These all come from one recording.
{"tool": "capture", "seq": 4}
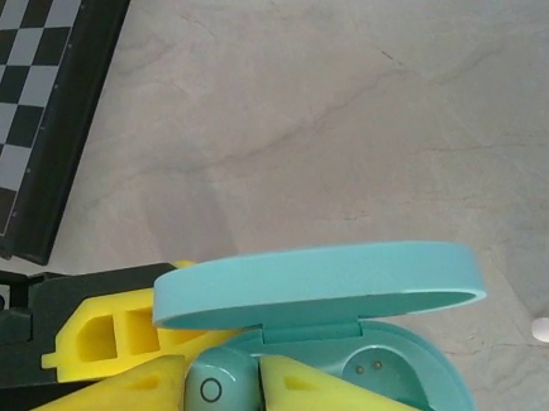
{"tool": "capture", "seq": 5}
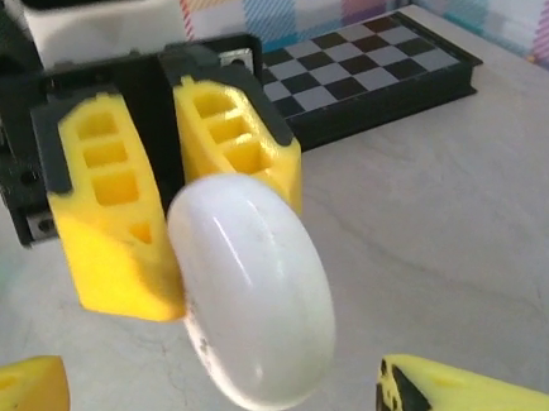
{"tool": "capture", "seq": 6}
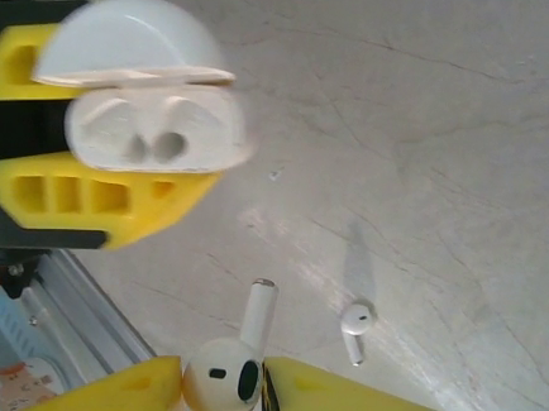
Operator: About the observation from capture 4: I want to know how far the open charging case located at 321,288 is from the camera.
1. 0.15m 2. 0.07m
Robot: 2
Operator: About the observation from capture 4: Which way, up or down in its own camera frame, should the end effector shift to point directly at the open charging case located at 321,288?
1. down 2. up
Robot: 2
